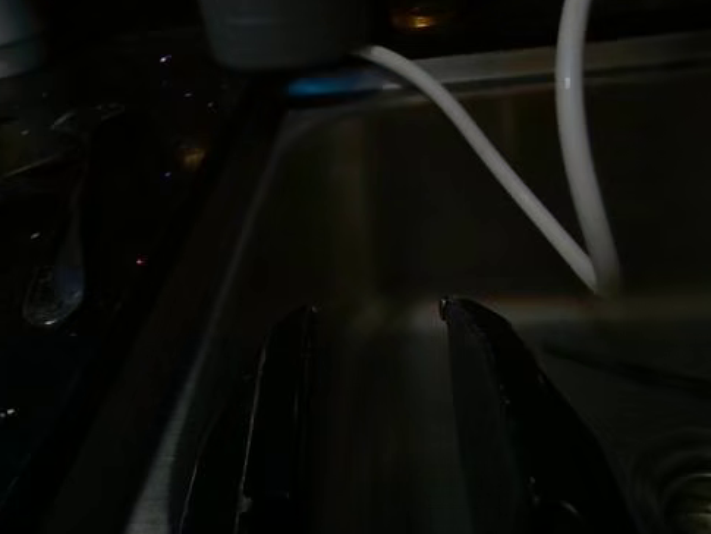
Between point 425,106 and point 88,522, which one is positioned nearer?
point 88,522

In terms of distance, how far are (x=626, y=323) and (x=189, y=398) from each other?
36.8cm

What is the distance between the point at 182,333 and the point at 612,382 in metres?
0.333

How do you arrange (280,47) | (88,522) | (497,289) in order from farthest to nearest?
1. (497,289)
2. (280,47)
3. (88,522)

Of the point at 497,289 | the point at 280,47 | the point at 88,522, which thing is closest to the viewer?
the point at 88,522

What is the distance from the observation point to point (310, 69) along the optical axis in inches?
14.81

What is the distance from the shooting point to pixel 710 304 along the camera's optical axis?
1.475ft

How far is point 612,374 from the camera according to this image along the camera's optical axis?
0.432 metres

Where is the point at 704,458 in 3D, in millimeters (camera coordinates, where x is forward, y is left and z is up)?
(380, -215, -118)

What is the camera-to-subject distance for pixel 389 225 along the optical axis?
40.2 centimetres

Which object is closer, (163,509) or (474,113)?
(163,509)

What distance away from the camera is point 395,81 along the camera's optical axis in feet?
1.278

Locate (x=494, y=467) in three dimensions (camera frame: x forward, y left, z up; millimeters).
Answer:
(77, -17, -25)

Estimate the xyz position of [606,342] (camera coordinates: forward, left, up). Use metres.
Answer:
(0.449, -0.185, -0.055)

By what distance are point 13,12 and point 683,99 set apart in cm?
46.4

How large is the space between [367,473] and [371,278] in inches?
5.03

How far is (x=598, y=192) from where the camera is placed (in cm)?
25.4

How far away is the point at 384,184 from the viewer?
38.8 centimetres

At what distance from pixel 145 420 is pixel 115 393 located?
1.4 cm

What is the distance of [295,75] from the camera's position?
383mm

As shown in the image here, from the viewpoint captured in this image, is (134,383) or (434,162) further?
(434,162)

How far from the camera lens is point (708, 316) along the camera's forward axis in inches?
17.66

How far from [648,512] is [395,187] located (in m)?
0.246
